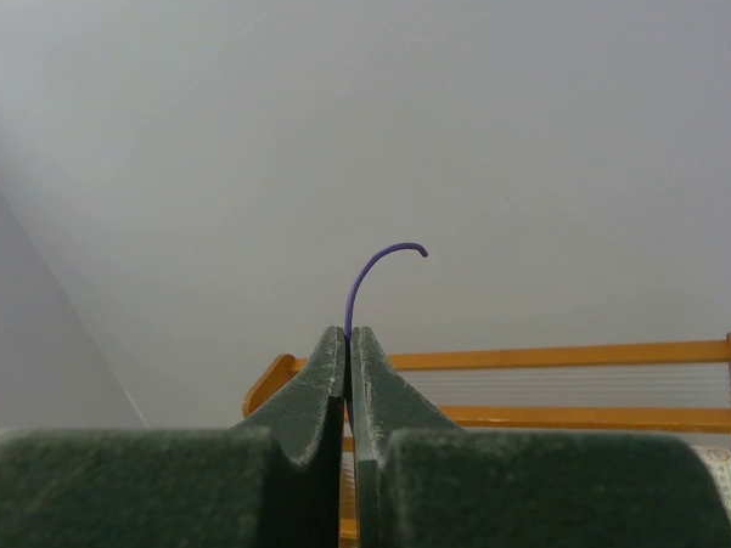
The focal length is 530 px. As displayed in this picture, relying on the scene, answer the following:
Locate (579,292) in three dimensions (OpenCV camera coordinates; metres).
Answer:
(0.231, 0.020, 0.574)

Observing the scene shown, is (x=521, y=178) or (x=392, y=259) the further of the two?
(x=392, y=259)

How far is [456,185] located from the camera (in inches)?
21.91

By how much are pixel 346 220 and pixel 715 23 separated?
0.385 m

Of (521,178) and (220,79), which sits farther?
(220,79)

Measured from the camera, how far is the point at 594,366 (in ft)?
1.628

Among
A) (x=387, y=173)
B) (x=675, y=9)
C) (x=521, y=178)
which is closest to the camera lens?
(x=675, y=9)

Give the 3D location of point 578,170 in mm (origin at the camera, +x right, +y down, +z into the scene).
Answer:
(205, -99, 514)

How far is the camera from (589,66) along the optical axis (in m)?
0.469

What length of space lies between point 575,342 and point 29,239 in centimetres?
82.5

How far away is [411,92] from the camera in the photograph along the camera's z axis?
1.722 ft

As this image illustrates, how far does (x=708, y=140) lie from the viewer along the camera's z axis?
469 mm

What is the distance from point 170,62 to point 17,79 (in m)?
0.249

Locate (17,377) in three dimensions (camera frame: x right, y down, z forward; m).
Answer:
(-0.542, 0.161, 0.800)

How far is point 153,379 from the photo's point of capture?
0.906m

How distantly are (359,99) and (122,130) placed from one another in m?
0.322

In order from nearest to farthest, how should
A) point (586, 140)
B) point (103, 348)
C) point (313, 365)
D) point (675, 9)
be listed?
1. point (313, 365)
2. point (675, 9)
3. point (586, 140)
4. point (103, 348)

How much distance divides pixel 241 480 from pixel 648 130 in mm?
537

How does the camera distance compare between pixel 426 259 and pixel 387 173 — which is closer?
pixel 387 173

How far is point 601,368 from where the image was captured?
1.694 ft

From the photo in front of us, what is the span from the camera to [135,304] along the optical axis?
0.823 m

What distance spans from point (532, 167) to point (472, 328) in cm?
20.9

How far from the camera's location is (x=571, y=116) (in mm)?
493
